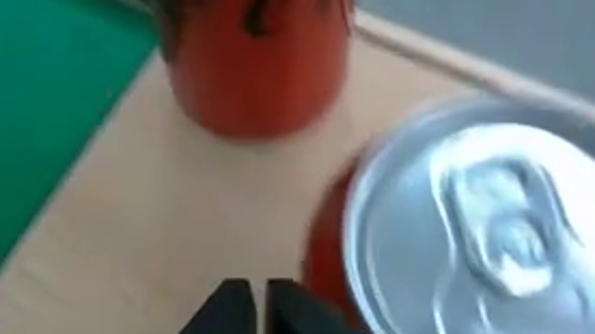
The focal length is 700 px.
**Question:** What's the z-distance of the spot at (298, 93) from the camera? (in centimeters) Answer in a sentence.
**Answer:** Looking through the camera, the spot at (298, 93) is about 22.9 cm away.

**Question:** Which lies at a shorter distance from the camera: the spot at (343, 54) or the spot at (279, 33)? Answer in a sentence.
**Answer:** Looking at the spot at (343, 54) and the spot at (279, 33), what sits nearer the lens is the spot at (279, 33).

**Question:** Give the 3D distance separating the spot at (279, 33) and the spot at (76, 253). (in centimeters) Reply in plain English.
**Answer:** Straight-line distance, the spot at (279, 33) to the spot at (76, 253): 10.7 cm.

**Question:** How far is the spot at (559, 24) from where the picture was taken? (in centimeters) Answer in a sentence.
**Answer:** The range from the camera to the spot at (559, 24) is 132.6 cm.

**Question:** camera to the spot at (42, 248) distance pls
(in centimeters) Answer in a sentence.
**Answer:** The spot at (42, 248) sits 23.8 cm from the camera.

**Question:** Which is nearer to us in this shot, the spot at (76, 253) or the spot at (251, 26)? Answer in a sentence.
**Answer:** The nearer to the camera, of the spot at (76, 253) and the spot at (251, 26), is the spot at (251, 26).

